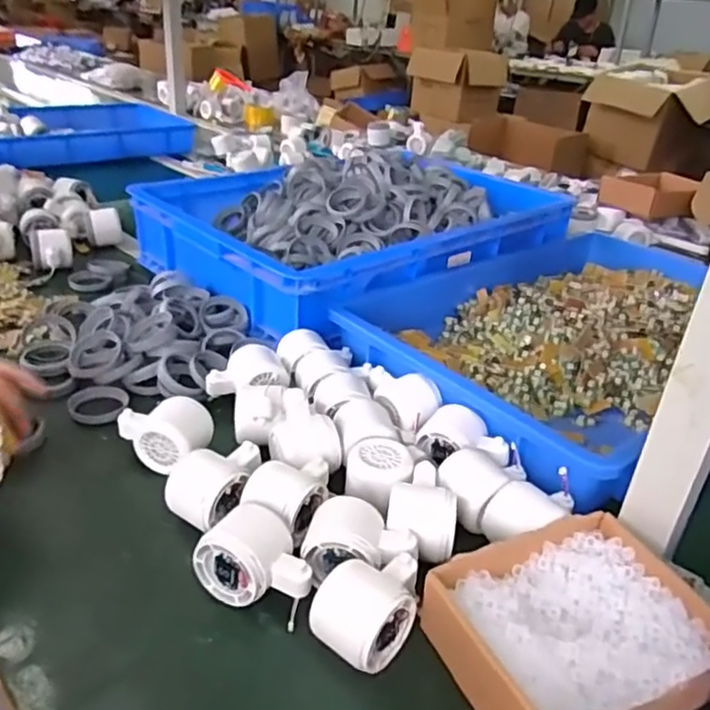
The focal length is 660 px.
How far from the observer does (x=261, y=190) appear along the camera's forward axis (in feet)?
3.536

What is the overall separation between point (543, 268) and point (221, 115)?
149.0cm

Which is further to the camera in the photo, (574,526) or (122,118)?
(122,118)

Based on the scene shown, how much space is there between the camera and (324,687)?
1.415 ft

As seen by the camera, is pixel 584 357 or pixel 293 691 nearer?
pixel 293 691

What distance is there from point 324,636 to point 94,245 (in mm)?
852

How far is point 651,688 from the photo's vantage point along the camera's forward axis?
0.398 m

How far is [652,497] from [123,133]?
1523 mm

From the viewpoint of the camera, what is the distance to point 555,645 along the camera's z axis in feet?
1.417

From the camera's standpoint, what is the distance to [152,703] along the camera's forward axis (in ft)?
1.364

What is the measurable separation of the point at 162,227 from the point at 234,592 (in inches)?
24.50

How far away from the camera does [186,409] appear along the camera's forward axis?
0.600 meters

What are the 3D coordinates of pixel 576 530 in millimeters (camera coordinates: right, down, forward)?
(170, 135, 504)

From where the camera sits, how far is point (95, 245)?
1084 millimetres

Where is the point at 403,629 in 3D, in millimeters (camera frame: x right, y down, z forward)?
(33, 188, 449)

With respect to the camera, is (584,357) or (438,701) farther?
(584,357)

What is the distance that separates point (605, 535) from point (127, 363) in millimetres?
516

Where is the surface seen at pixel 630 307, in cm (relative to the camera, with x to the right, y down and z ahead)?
(34.5, -6.0, 82.2)

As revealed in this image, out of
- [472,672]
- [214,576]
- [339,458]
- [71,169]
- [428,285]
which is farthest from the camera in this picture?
[71,169]

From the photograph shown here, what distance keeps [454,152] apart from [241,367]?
3.619ft

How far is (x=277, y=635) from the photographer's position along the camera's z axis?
461 mm

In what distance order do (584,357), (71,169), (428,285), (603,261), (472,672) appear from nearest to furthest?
(472,672) → (584,357) → (428,285) → (603,261) → (71,169)

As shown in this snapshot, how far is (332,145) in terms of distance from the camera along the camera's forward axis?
1.766 metres
